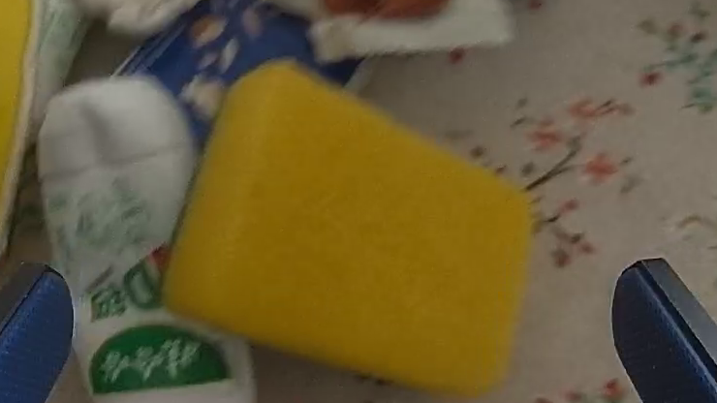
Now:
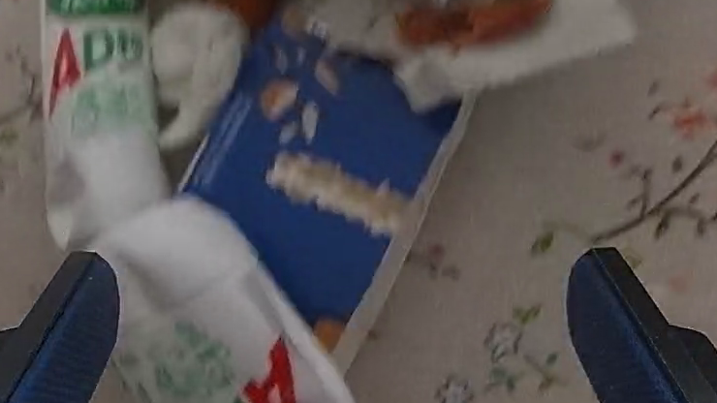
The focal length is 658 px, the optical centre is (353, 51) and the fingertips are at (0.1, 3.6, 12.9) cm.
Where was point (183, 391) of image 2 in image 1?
[98, 242]
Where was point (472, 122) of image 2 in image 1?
[364, 91]
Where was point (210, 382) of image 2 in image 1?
[125, 238]
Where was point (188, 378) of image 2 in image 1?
[107, 231]
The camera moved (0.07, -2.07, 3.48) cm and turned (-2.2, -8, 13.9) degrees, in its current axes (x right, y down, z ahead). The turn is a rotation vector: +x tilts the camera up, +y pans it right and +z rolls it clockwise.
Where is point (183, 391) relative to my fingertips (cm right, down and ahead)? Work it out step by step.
Match in image 1: (98, 242)
Lens distortion: too large to triangulate
Estimated depth ~ 13.6 cm
Right of the camera ~ -4.0 cm
Down from the camera ~ 8.0 cm
Offset = (right, down, depth) - fingertips = (-4.0, 8.0, 13.6) - (0.1, 3.6, 12.9) = (-4.1, 4.4, 0.7) cm
Between the fingers? no
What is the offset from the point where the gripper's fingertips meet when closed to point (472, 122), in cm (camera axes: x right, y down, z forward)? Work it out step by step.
Match in image 1: (364, 91)
Lens distortion: small
Without the rotation = (364, 91) rotated by (2.2, 8, -13.9) degrees = (462, 51)
Parallax in y = 51 - 122 = -71 px
Pixels from centre = 51 - 51 = 0 px
Depth = (focal length * move down - pixels from centre * move ahead) / parallax = (658 * (-2.07) - 0 * 3.48) / (-71) = (-1362.06 - 0) / (-71) = -1362.06 / (-71) = 19.2 cm
Right of the camera = (x - centre x) * depth / focal length = (472 - 353) * 19.2 / 658 = 3.5 cm
Down from the camera = (y - centre y) * depth / focal length = (122 - 51) * 19.2 / 658 = 2.1 cm
Offset = (right, down, depth) - fingertips = (3.5, 2.1, 19.2) - (0.1, 3.6, 12.9) = (3.4, -1.5, 6.3) cm
Between the fingers? no
